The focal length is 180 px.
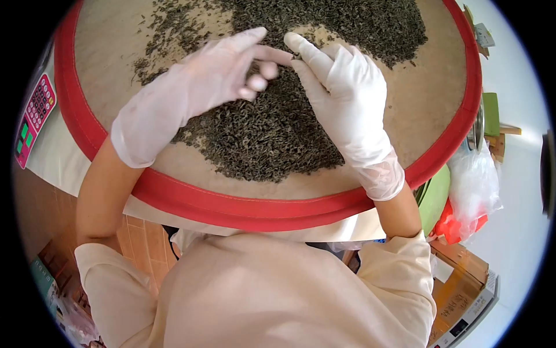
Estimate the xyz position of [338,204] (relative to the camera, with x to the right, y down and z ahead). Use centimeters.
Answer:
(8.6, 4.6, 26.8)

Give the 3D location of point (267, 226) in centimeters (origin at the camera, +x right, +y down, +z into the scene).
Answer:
(-2.3, 7.2, 24.3)

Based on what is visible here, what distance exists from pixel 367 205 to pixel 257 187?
183mm

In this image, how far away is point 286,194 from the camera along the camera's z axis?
26.9 centimetres

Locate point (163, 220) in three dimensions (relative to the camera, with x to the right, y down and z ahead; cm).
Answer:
(-20.8, 7.9, 25.1)

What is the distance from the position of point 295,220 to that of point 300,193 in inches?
1.79

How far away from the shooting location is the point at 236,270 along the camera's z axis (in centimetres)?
20.3

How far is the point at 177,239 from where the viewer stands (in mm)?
383

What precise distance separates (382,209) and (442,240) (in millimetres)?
876

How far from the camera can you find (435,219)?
0.451 metres

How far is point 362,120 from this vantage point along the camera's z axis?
0.139 metres

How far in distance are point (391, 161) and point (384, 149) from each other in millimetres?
28

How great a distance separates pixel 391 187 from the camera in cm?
19.3

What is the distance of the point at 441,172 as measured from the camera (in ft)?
1.310

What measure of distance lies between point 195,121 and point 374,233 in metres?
0.455

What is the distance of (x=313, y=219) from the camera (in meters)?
0.259

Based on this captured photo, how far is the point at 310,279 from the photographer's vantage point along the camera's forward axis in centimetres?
19.1
